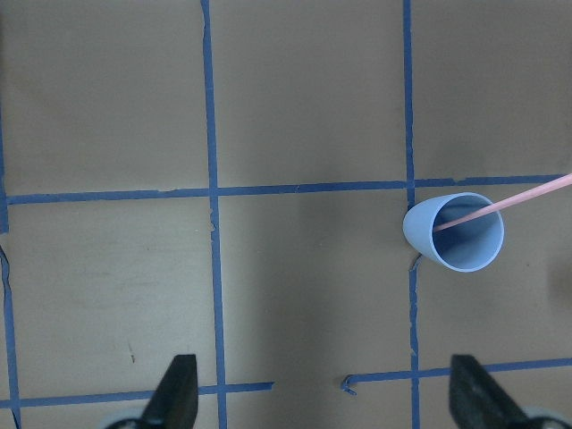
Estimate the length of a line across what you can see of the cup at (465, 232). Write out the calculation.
True size: about 11.1 cm
Edge pixels: (403, 232), (504, 232)
Size in pixels = 504 - 403 = 101 px
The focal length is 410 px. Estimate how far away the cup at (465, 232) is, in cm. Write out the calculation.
Depth = focal length * true size / size in pixels = 410 * 11.1 / 101 = 45.1 cm
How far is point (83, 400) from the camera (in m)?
0.487
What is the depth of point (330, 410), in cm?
51.1
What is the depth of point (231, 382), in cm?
50.0
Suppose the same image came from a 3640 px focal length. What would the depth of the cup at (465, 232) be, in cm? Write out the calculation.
Depth = focal length * true size / size in pixels = 3640 * 11.1 / 101 = 400.0 cm
